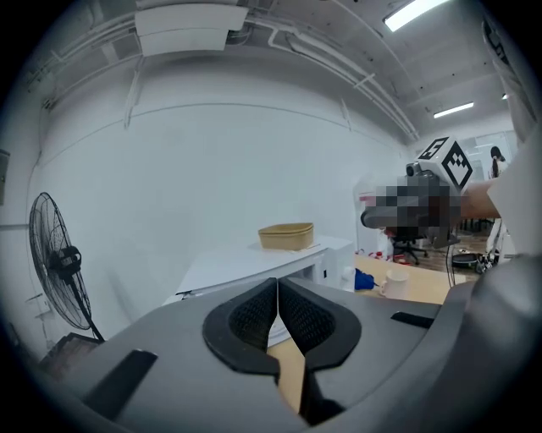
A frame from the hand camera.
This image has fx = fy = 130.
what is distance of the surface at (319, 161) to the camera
I'd say 125.2 centimeters.
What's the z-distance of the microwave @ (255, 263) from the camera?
29.5 centimeters or so.
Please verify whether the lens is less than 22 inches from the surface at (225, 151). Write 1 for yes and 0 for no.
0
